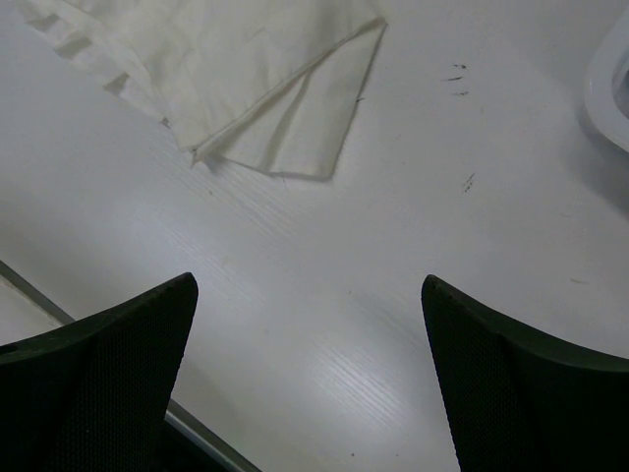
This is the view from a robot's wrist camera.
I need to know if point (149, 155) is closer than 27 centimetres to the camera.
no
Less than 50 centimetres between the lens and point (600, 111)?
yes
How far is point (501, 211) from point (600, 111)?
11.8 centimetres
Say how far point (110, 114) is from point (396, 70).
27.7 centimetres
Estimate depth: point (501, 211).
32.2 centimetres
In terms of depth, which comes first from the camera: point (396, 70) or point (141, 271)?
point (396, 70)
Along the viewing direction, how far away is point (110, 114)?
37.6 centimetres
